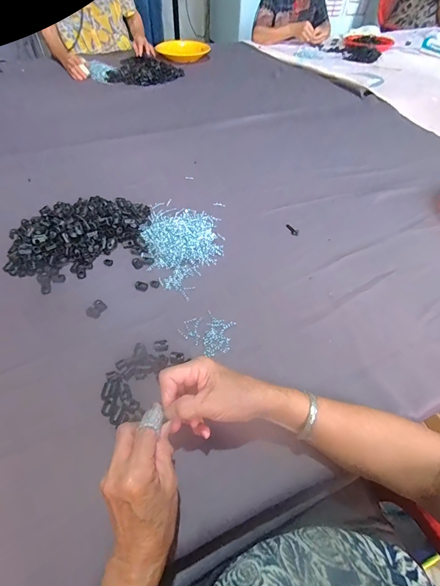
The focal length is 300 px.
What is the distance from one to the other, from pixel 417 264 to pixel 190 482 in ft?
1.757

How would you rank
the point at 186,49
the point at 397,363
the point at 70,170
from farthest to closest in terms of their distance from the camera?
the point at 186,49
the point at 70,170
the point at 397,363

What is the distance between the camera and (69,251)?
553 millimetres

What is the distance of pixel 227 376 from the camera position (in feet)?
1.090

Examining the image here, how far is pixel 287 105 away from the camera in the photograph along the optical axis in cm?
136.2

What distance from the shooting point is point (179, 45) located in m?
1.474

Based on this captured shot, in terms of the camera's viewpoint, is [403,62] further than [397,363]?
Yes

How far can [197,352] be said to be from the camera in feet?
1.465

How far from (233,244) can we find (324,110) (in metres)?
1.041

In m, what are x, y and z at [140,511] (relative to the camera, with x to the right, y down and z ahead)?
(-0.069, 0.190, 0.262)

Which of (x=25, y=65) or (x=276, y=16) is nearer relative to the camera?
(x=25, y=65)

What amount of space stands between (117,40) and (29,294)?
1569 millimetres

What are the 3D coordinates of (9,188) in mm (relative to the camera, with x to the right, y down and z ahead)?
(-564, -280, 809)

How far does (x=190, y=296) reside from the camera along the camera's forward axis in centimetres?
51.2

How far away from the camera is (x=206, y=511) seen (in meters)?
0.329

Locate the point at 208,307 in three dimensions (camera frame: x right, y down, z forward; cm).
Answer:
(-1.8, 2.5, 49.6)

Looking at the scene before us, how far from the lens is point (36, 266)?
1.747 ft

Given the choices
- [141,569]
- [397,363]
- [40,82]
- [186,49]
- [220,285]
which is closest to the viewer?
[141,569]

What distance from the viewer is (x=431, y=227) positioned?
641 millimetres

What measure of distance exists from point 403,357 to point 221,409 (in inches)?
12.05

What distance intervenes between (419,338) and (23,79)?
156.1 centimetres

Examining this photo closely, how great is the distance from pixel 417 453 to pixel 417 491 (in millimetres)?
39

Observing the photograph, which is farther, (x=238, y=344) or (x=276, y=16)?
(x=276, y=16)
